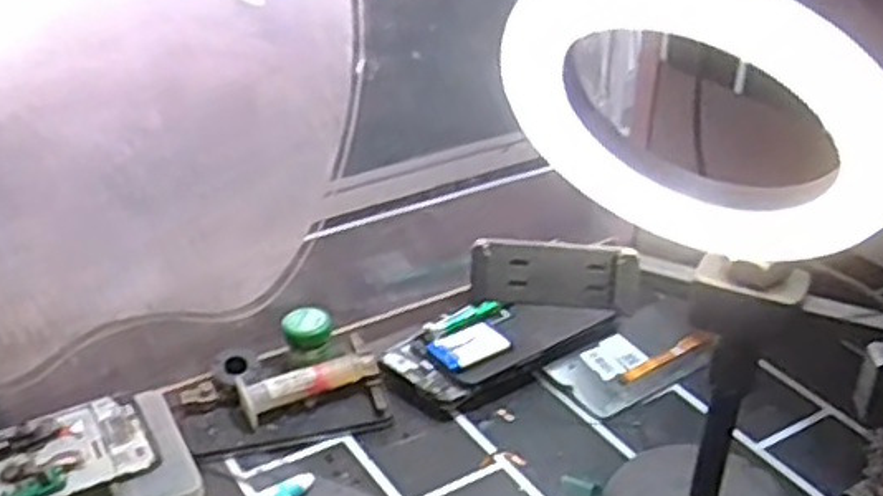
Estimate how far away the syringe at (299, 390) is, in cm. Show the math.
Endpoints: (239, 406), (379, 372)
True span ≈ 9.2 cm
Apparent span = sqrt((379 - 239)^2 + (406 - 372)^2) = 144 px
Focal length ≈ 940 px
Depth = focal length * true span / apparent span = 940 * 9.2 / 144 = 60.1 cm
